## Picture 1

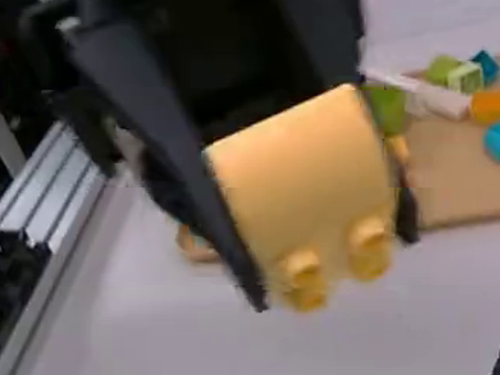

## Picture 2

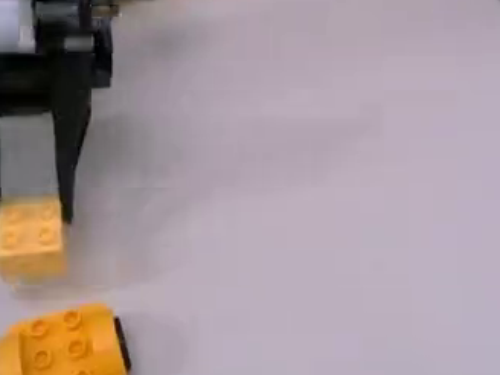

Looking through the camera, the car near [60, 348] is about twenty-nine centimetres away.
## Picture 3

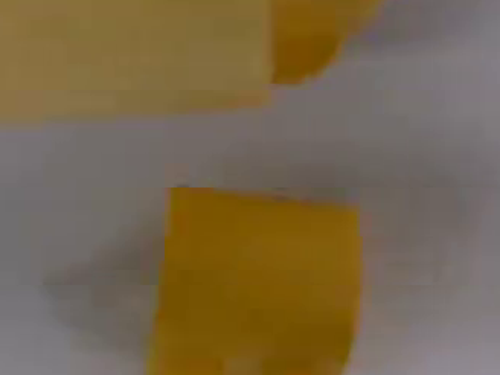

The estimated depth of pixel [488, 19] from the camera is eight centimetres.
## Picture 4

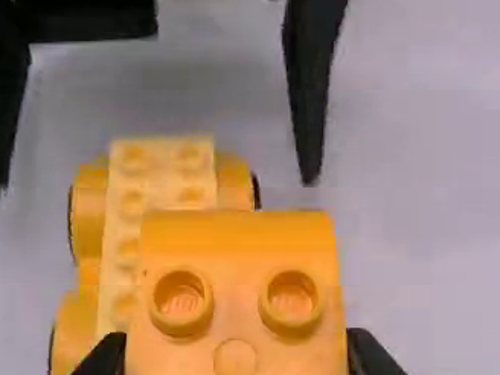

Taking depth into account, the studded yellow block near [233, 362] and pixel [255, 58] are twenty-one centimetres apart.
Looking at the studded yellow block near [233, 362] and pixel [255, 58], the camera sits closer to the studded yellow block near [233, 362].
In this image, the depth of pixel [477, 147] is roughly twenty-five centimetres.
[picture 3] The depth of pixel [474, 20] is eight centimetres.
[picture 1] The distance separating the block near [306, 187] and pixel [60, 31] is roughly ten centimetres.
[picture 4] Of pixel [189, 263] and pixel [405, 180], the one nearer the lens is pixel [189, 263].
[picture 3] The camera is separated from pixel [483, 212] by ten centimetres.
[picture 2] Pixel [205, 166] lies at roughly thirty-nine centimetres from the camera.
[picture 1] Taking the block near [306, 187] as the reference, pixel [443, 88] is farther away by fifty-three centimetres.
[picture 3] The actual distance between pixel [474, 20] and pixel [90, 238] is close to seven centimetres.
